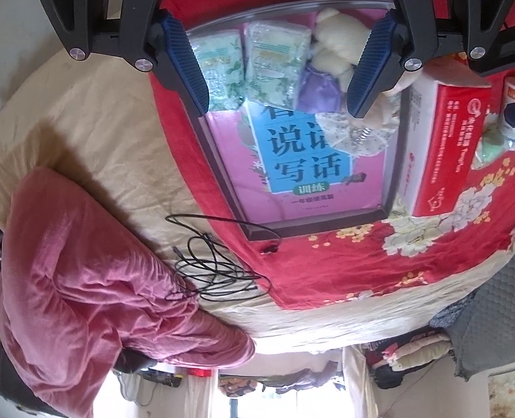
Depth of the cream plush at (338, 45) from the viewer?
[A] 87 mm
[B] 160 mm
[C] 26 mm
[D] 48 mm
B
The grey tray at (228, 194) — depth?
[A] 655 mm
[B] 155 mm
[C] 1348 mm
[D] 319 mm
D
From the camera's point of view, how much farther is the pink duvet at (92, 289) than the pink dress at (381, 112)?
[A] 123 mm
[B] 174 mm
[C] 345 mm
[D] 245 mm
B
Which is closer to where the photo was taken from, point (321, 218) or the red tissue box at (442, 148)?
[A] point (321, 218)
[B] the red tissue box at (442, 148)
B
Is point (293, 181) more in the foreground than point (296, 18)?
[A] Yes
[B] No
B
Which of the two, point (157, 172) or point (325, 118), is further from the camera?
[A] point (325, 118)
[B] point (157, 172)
B
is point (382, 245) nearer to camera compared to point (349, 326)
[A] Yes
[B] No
A
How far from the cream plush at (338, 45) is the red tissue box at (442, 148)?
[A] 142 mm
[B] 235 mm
A
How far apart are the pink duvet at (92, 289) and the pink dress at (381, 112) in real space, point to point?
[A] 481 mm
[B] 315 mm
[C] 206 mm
A
